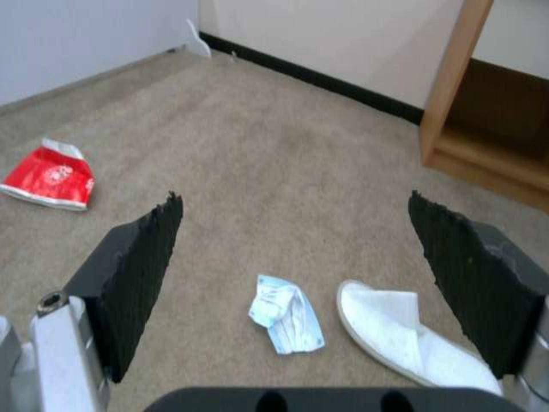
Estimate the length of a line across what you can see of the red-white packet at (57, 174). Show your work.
Real size ≈ 15.2 cm
Edges: (19, 164), (93, 184)
Size in pixels = √((93 - 19)² + (184 - 164)²) = 77 px
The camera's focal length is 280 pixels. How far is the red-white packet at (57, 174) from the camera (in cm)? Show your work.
Depth = focal length × real size / size in pixels = 280 × 15.2 / 77 = 55.3 cm
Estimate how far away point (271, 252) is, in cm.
59.0
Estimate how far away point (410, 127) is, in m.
1.170
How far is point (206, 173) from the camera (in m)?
0.739
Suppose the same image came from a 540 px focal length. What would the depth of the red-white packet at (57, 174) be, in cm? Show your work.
Depth = focal length × real size / size in pixels = 540 × 15.2 / 77 = 106.6 cm
